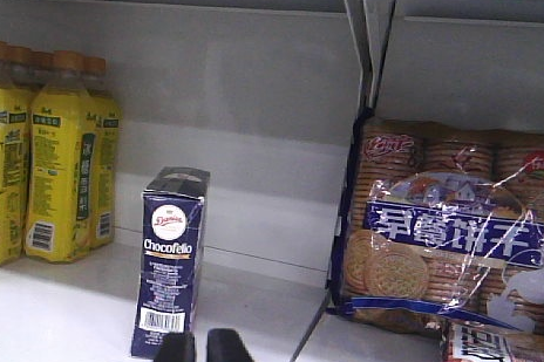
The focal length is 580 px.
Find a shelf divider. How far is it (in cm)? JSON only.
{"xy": [357, 35], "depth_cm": 47.8}
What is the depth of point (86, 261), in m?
0.621
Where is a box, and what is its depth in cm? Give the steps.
Pixel: (169, 265)
Endpoints: (142, 261), (200, 266)
Apparent size = sqrt((200 - 142)**2 + (266 - 261)**2) = 58 px
Physical size ~ 4.0 cm
Depth = focal length * physical size / apparent size = 580 * 4.0 / 58 = 40.0 cm
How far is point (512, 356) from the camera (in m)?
0.360
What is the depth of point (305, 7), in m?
0.567
